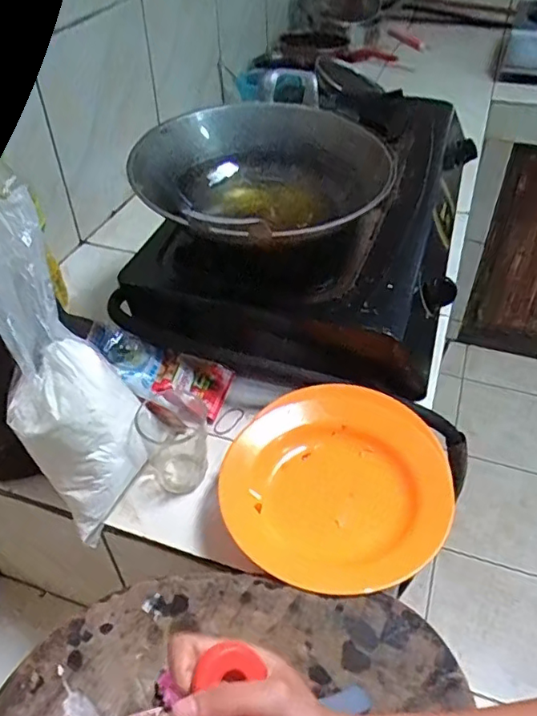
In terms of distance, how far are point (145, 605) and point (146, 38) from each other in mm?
885

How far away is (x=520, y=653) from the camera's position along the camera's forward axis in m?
1.194

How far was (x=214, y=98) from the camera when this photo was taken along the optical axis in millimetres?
1190

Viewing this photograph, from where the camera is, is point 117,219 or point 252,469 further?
point 117,219

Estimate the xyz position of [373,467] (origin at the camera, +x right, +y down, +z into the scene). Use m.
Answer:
(0.106, 0.110, 0.568)

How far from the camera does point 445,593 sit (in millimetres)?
1271

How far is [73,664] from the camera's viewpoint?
0.420 metres

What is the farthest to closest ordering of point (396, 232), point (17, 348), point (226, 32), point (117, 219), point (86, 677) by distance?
1. point (226, 32)
2. point (117, 219)
3. point (396, 232)
4. point (17, 348)
5. point (86, 677)

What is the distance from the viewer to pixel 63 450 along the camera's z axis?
522 millimetres

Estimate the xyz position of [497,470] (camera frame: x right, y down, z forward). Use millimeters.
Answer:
(602, 296, 1489)

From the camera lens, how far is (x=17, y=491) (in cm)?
59.6

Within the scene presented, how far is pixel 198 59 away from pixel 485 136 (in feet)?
2.279

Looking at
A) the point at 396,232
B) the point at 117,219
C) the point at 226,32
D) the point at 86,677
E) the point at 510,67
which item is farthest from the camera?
the point at 510,67

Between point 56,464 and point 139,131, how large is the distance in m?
0.665

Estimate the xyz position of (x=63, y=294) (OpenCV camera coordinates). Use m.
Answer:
(-0.283, -0.088, 0.782)

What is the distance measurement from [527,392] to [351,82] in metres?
1.076

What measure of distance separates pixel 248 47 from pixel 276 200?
708mm

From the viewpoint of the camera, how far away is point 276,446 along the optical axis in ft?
1.882

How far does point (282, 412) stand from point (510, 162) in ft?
3.697

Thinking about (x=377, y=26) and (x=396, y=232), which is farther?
(x=377, y=26)

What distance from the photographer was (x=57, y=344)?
1.726ft

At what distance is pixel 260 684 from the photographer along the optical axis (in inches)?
11.51

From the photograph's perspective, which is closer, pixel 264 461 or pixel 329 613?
pixel 329 613
